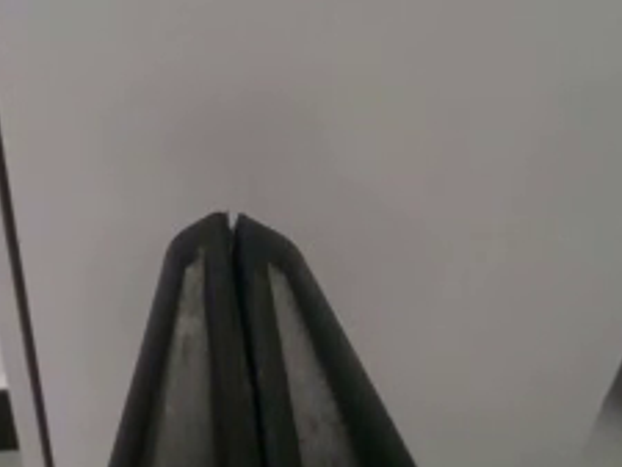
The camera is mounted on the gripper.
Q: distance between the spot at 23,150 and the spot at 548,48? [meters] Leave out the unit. 0.166
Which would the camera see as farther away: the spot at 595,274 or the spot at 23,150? spot at 595,274
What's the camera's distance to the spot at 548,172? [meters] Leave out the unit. 0.334
